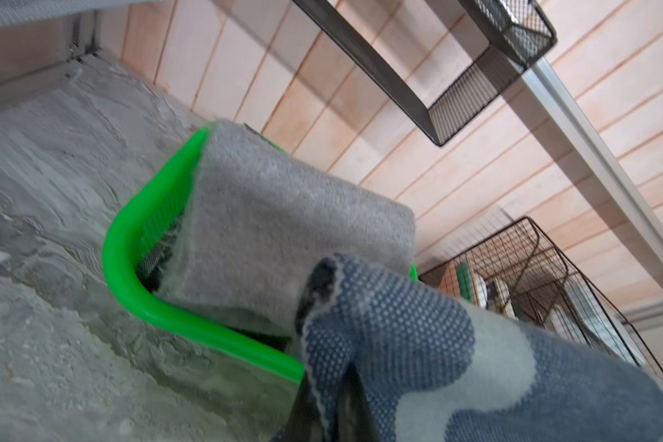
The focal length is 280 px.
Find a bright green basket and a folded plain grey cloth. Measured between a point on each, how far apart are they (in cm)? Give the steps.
Bright green basket: at (130, 223), depth ≈ 22.3 cm
Folded plain grey cloth: at (283, 223), depth ≈ 28.6 cm
Difference across the image ≈ 11.3 cm
Depth difference = 28.6 - 22.3 = 6.3 cm
Total distance = √(difference across the image² + depth difference²) = √(11.3² + 6.3²) = 12.9 cm
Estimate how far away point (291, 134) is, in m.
0.500
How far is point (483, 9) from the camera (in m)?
0.266
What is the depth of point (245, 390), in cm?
29.9
